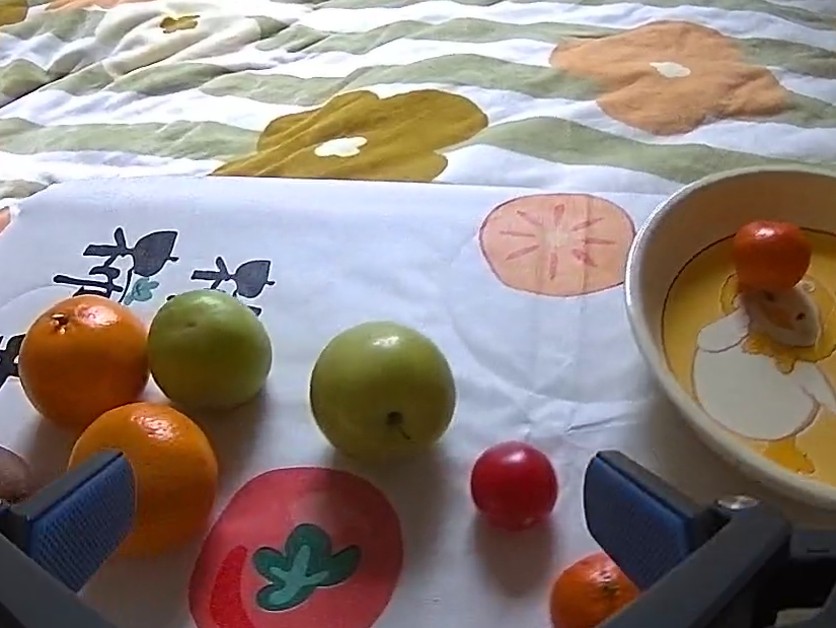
- Would the small mandarin near (589, 596) mostly fit inside a crop of the image's right half?
(A) yes
(B) no
- A
- Dragging the cream bowl near (641, 291) to the left in the image: toward the centre or away from the centre?
(A) away from the centre
(B) toward the centre
- B
- Compared with panning left, does panning the camera right carry less or more chance of the small mandarin near (589, 596) blocking the middle of the view?
(A) less
(B) more
- B
